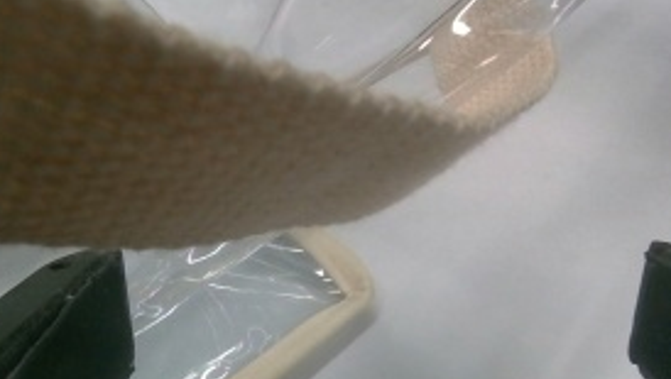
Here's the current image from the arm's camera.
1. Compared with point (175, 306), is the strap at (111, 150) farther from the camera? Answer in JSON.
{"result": false}
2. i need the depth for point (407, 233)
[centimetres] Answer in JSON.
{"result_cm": 20.4}
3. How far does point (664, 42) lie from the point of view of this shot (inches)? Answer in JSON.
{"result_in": 14.4}
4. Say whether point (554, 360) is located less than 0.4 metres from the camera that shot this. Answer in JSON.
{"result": true}
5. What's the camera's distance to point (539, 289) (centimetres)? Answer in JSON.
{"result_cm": 19.0}
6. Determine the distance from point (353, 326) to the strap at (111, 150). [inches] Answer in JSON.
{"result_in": 4.9}
